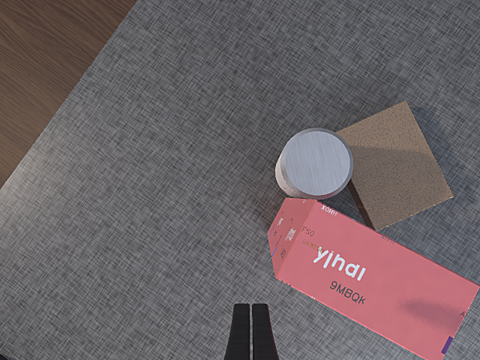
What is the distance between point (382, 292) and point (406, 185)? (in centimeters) 24 centimetres
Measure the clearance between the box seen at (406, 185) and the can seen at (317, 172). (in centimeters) 1 centimetre
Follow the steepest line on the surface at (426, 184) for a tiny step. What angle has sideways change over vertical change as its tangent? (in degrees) 90 deg
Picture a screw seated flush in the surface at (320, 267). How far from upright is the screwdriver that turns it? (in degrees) 0 deg
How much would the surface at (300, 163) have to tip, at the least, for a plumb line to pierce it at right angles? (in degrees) 0 deg
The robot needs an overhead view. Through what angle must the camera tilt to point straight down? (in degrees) 4 deg
